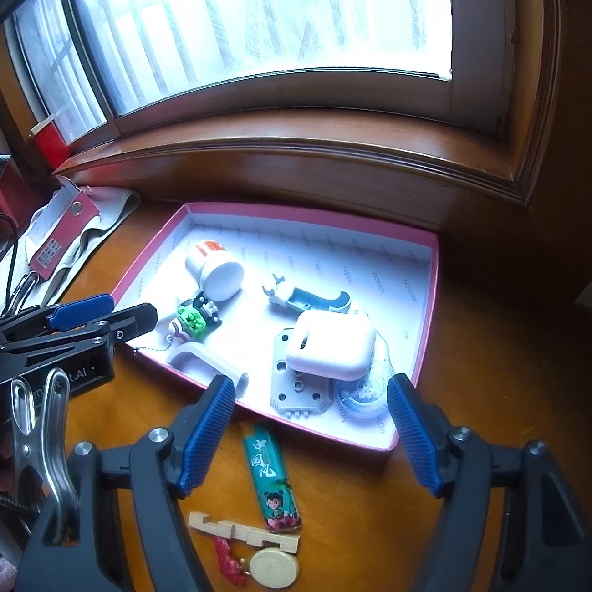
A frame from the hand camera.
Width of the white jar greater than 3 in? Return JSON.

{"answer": false}

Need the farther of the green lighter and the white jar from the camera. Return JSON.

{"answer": "white jar"}

